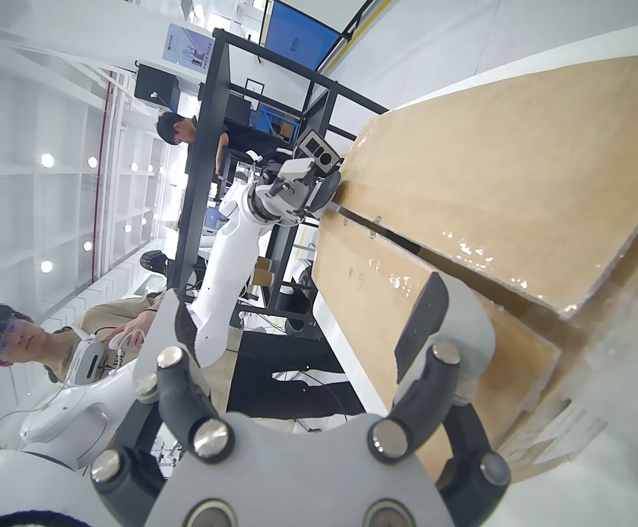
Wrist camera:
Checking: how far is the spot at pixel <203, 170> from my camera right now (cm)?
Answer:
The depth is 77.1cm.
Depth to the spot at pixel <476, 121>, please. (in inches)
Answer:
The depth is 5.9in.
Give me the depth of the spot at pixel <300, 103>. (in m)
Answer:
Estimated at 3.458m.
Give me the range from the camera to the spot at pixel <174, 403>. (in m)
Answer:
0.067m.
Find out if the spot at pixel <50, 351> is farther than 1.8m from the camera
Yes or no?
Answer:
no
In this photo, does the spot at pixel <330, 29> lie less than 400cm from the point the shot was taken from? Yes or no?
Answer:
yes
